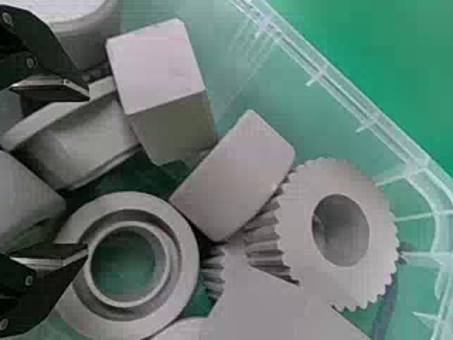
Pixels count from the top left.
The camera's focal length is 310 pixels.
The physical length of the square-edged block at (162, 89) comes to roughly 3.4 inches.
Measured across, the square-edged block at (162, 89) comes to 1.8 inches.
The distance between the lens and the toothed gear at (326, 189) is 8.5 inches.
